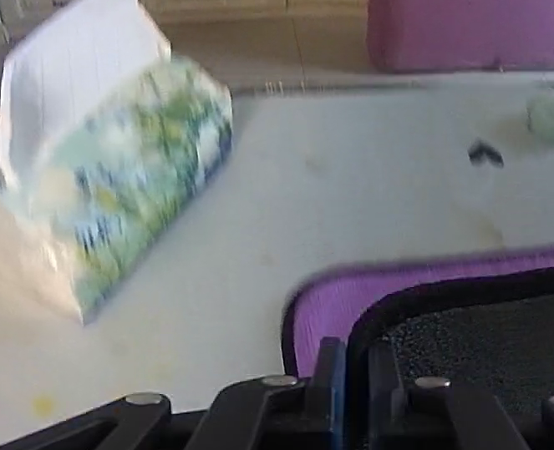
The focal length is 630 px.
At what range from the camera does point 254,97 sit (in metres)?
0.51

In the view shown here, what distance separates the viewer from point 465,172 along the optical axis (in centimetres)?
45.2

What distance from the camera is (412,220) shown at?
41.7cm

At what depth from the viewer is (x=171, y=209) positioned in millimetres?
388

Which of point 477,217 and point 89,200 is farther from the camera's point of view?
point 477,217

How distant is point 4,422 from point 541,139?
1.464 ft

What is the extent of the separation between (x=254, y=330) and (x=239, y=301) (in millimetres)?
22

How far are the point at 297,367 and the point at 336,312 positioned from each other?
0.04 m

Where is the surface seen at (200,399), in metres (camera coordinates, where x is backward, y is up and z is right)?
(-0.329, -0.095, -0.043)

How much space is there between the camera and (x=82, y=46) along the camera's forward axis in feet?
1.16

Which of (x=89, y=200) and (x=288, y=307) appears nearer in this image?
(x=89, y=200)

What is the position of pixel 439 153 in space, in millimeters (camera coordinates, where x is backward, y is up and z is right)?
(-466, 55, 124)

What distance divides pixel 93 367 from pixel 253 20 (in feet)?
5.97

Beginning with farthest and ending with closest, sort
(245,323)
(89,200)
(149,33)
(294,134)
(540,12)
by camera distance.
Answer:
(540,12), (294,134), (149,33), (245,323), (89,200)

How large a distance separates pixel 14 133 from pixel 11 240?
2.38 inches

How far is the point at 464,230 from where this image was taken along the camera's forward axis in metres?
0.41

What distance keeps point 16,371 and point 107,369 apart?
0.06 metres

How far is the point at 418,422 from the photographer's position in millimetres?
94

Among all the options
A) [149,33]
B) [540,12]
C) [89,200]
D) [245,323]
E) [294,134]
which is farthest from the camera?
[540,12]

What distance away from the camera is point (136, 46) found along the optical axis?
389 millimetres

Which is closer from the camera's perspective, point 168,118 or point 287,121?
point 168,118

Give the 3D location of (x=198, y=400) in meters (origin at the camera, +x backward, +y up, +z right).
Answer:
(-0.329, -0.095, -0.044)

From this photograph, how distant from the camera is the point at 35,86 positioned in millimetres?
329
